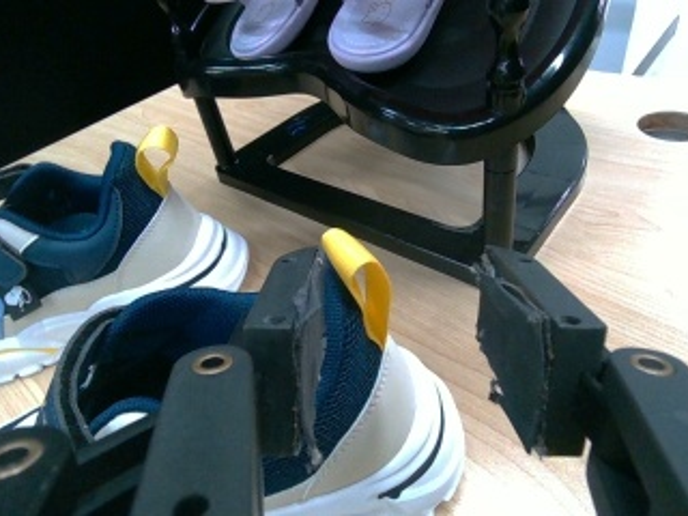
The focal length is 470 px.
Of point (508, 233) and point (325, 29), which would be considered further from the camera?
point (325, 29)

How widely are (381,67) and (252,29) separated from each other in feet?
0.364

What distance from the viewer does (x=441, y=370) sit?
9.11 inches

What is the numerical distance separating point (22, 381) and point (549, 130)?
0.391 m

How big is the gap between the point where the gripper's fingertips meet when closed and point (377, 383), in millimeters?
50

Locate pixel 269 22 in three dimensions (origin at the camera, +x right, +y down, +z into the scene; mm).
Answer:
(-46, -146, 290)

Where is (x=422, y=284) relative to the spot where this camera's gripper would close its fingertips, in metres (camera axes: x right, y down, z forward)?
(0.034, 0.010, 0.165)

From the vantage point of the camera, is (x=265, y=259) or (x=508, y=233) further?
(x=265, y=259)

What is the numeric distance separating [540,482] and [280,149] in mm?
321

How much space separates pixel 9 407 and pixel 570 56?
0.337 metres

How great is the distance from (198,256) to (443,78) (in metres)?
0.171

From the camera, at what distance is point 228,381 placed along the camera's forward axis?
6.6cm

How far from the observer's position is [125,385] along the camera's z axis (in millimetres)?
181

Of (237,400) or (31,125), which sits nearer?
(237,400)

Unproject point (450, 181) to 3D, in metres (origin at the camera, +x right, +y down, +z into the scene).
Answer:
(0.080, -0.057, 0.348)

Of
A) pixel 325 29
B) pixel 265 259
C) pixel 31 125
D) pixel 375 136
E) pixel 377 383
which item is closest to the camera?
pixel 377 383

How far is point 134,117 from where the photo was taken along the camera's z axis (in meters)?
0.554

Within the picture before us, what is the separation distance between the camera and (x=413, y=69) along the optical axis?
0.242m

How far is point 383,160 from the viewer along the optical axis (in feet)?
1.267

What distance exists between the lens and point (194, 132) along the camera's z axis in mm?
492

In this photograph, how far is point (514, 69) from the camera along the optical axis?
18.5cm

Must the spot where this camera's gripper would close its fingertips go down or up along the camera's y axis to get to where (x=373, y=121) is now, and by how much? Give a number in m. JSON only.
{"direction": "up", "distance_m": 0.073}

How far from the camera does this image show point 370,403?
147 mm

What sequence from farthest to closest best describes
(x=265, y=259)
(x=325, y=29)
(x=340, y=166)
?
(x=340, y=166) → (x=265, y=259) → (x=325, y=29)

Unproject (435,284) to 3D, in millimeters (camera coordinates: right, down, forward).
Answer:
(54, 16, 275)

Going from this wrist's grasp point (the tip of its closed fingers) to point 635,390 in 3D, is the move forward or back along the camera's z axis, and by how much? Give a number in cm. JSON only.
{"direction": "back", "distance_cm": 5.2}

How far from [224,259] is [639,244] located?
251mm
